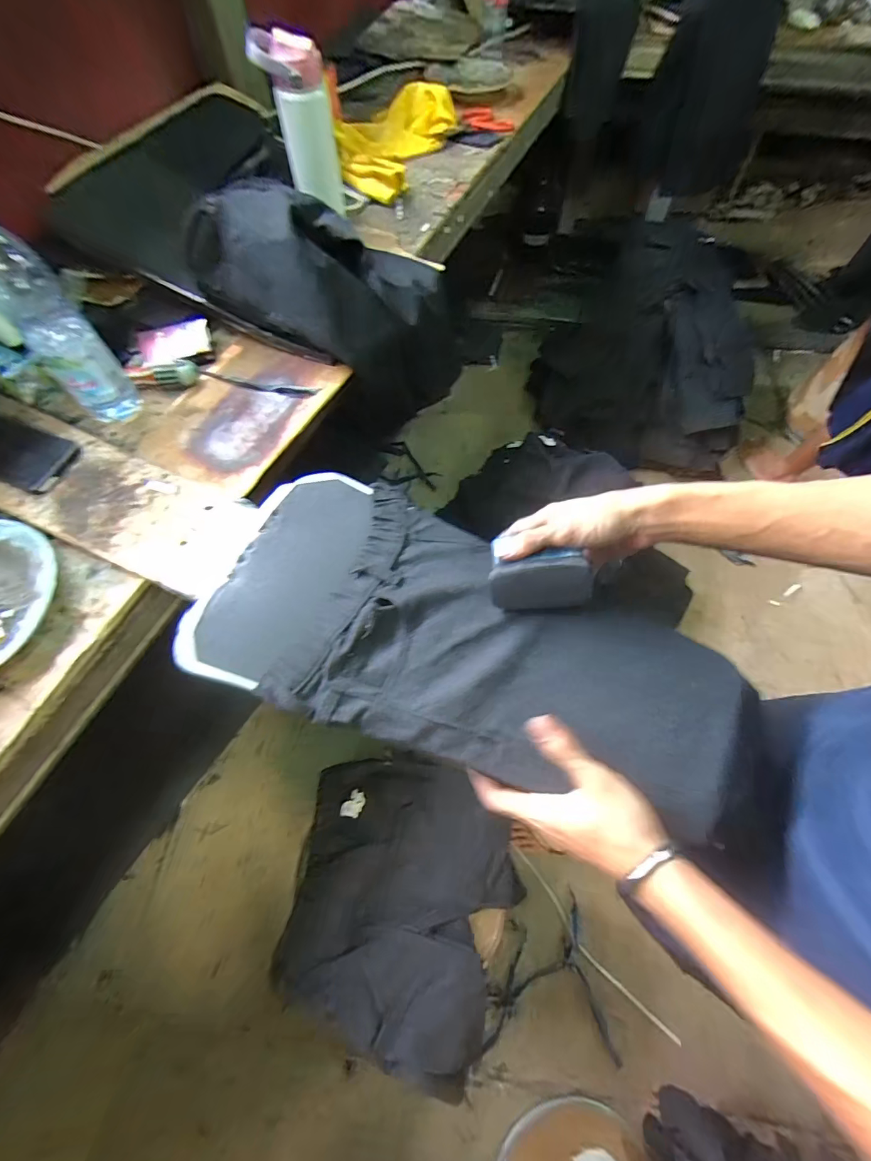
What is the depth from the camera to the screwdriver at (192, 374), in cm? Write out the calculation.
Opposite edges: (128, 376), (317, 388)
Real span parallel to the image plane ~ 26.0 cm
Apparent span = sqrt((317 - 128)**2 + (388 - 376)**2) = 189 px
Focal length ~ 430 px
Distance from the camera = focal length * real span / apparent span = 430 * 26.0 / 189 = 59.2 cm
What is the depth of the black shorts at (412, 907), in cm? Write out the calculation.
Opposite edges: (440, 763), (363, 1059)
Real span parallel to the image plane ~ 49.3 cm
Apparent span = sqrt((440 - 363)**2 + (1059 - 763)**2) = 306 px
Distance from the camera = focal length * real span / apparent span = 430 * 49.3 / 306 = 69.3 cm
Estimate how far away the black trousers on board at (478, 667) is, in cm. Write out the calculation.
Opposite edges: (326, 600), (747, 809)
Real span parallel to the image plane ~ 44.2 cm
Apparent span = sqrt((747 - 326)**2 + (809 - 600)**2) = 470 px
Distance from the camera = focal length * real span / apparent span = 430 * 44.2 / 470 = 40.4 cm
